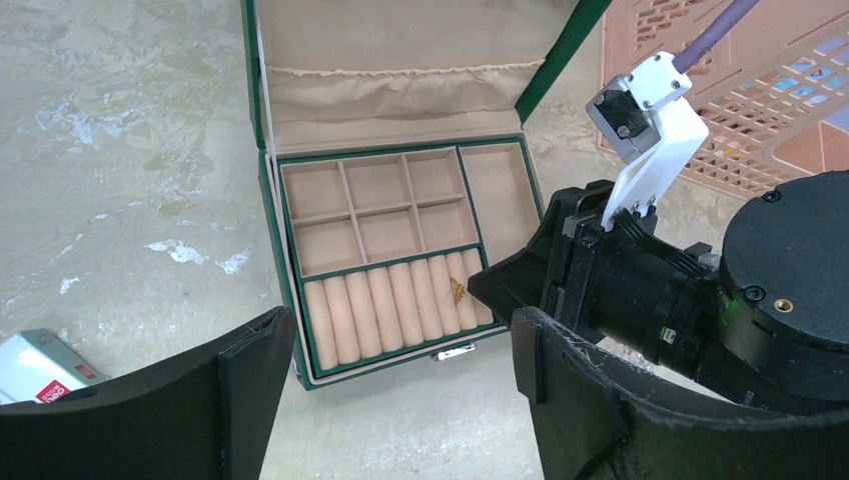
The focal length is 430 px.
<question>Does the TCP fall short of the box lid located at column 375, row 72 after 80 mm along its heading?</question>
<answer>Yes</answer>
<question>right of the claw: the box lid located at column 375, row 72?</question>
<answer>No</answer>
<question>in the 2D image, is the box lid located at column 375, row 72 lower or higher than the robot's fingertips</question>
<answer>Higher</answer>
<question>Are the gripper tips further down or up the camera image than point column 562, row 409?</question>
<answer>Up</answer>
